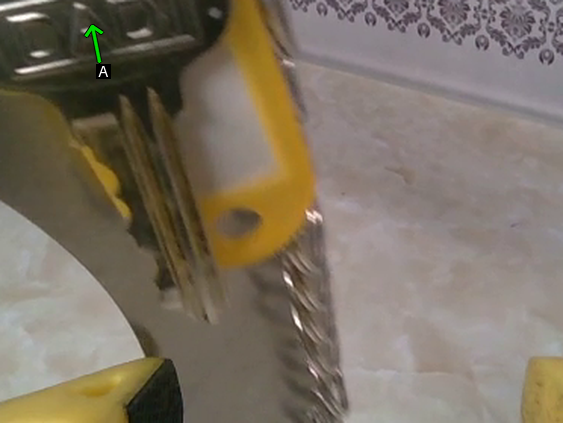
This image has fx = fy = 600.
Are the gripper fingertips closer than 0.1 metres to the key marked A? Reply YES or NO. YES
